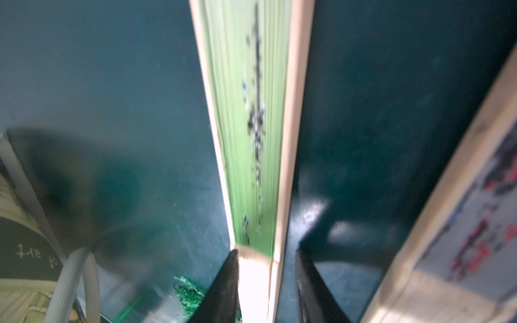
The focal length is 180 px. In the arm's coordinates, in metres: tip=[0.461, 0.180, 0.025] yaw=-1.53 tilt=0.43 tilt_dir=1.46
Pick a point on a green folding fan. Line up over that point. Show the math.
Green folding fan: pixel (251, 139)
Going straight down, the gripper lands at: (263, 257)
Gap right in the picture ≈ -0.004 m
Gap up in the picture ≈ 0.063 m
Picture right, in the arm's axes = (cos(yaw), sin(yaw)) = (cos(-1.53), sin(-1.53)) = (0.041, -0.999)
Picture up, in the arm's axes = (-sin(yaw), cos(yaw)) = (0.999, 0.041)
Move = gap right × picture right + gap up × picture up = -0.004 × (0.041, -0.999) + 0.063 × (0.999, 0.041) = (0.063, 0.007) m
Goal = tip + move = (0.461, 0.180) + (0.063, 0.007) = (0.524, 0.187) m
Distance to move = √(0.063² + 0.007²) = 0.063 m
Lined up before moving (within 0.02 m)? 0.063 ≥ 0.02, so no
